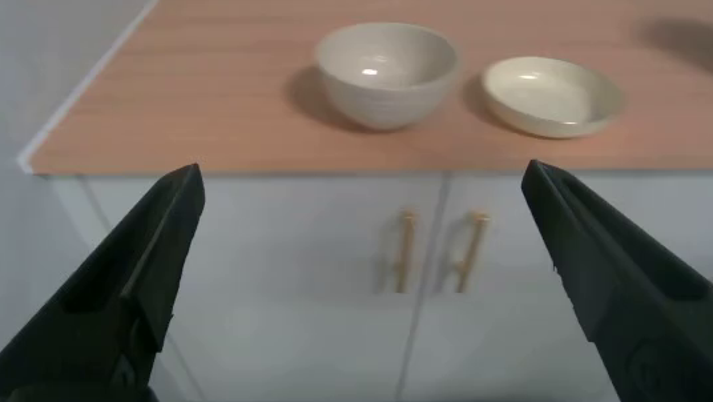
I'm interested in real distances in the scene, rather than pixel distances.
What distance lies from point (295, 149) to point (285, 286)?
0.666ft

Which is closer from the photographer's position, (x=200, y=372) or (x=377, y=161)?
(x=377, y=161)

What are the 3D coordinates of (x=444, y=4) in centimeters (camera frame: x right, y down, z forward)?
(13.5, -30.1, 66.7)

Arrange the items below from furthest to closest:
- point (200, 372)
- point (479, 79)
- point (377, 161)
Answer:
point (200, 372) > point (479, 79) > point (377, 161)

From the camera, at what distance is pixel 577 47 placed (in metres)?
0.585

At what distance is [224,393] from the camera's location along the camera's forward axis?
2.527 ft

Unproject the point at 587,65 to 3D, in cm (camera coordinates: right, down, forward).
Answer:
(28.4, -16.7, 54.4)

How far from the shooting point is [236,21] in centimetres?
59.5

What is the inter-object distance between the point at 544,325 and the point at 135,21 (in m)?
0.692

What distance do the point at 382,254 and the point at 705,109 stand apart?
377mm

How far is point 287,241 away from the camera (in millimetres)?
456

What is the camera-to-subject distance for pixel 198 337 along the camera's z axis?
60.5 cm

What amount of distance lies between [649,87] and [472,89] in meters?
0.211

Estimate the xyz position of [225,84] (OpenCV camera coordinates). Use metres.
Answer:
(-0.143, -0.127, 0.464)

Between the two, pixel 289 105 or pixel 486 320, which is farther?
pixel 486 320

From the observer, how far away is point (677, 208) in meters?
0.452

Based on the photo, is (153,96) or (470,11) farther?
(470,11)

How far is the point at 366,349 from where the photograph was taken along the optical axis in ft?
2.124

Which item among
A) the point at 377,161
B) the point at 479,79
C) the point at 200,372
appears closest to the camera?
the point at 377,161

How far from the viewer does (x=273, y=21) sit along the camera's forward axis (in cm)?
59.6

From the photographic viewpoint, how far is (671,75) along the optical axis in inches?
21.08

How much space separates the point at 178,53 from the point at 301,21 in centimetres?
17.8

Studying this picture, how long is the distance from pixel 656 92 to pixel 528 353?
40.8 cm
